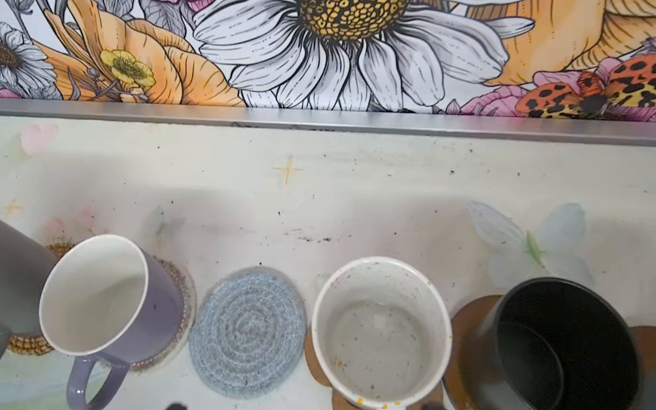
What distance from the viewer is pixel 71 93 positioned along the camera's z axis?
0.535m

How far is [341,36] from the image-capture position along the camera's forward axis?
402 mm

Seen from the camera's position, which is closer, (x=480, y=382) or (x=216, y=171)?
(x=480, y=382)

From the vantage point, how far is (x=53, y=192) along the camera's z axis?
17.84 inches

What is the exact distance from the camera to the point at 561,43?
38.5 cm

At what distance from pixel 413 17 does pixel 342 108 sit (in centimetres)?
14.8

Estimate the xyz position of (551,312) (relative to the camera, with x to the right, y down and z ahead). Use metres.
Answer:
(0.159, 0.072, 0.302)

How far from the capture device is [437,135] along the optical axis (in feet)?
1.476

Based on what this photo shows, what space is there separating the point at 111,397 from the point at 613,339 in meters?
0.362

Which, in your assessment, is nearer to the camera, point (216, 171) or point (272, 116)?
point (216, 171)

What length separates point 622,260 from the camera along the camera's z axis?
37.9 cm

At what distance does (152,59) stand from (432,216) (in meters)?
0.361

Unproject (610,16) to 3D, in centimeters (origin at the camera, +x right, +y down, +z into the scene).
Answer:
(24.0, -15.2, 35.8)

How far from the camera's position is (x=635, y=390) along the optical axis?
23.8 centimetres

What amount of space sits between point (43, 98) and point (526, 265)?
0.648 m

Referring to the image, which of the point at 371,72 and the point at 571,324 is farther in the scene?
the point at 371,72

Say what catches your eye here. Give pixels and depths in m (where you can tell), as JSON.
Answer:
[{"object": "lavender cup", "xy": [106, 294]}, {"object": "bare grey-blue coaster", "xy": [248, 330], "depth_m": 0.365}, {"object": "black cup", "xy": [559, 355], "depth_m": 0.326}, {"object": "speckled cup", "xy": [380, 332], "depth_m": 0.348}, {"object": "rattan coaster", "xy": [28, 345], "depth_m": 0.373}]

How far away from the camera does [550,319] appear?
0.309 meters
